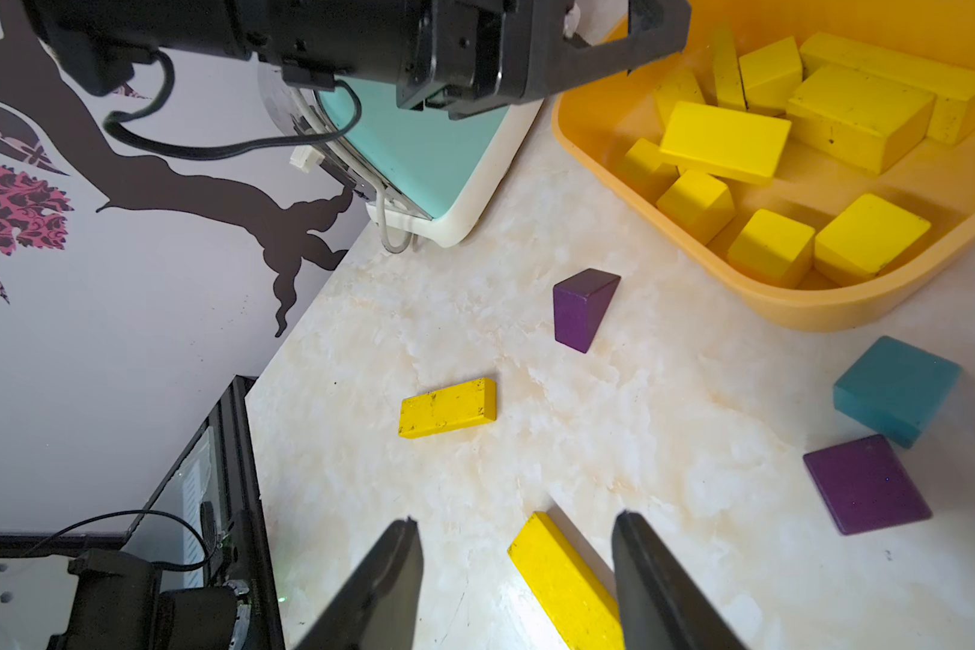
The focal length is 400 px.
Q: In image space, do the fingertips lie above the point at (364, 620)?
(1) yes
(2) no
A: (1) yes
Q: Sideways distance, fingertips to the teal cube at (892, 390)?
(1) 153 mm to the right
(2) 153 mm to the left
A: (1) 153 mm to the right
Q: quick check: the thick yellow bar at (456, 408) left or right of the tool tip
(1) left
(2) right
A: (1) left
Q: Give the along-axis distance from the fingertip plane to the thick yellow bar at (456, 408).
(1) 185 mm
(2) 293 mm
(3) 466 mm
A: (1) 185 mm
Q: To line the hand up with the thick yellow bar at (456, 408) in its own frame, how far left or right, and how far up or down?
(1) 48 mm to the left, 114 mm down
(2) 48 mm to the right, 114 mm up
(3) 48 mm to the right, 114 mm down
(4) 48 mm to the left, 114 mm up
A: (1) 48 mm to the left, 114 mm down
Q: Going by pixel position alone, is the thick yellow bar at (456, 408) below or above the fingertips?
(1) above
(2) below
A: (1) above
